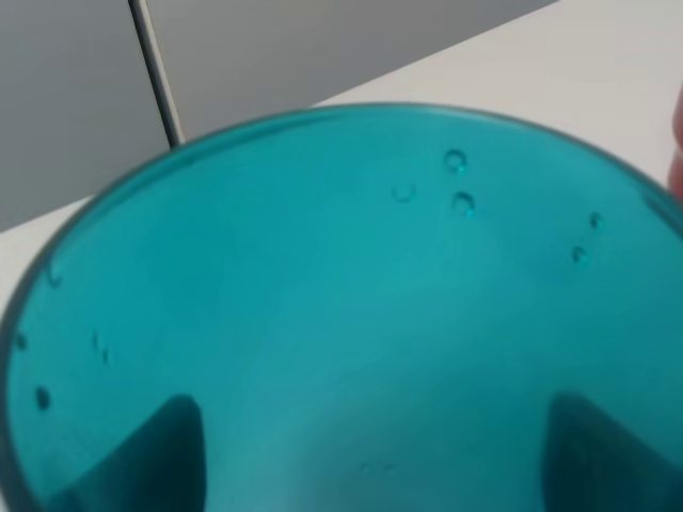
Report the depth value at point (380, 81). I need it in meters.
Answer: Depth: 0.351 meters.
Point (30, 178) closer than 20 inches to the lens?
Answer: yes
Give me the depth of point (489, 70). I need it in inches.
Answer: 13.9 inches from the camera.
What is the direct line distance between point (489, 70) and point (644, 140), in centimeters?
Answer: ~9.6 centimeters
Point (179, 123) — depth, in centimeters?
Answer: The depth is 43.4 centimeters.
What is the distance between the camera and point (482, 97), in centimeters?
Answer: It's about 33.1 centimeters away.
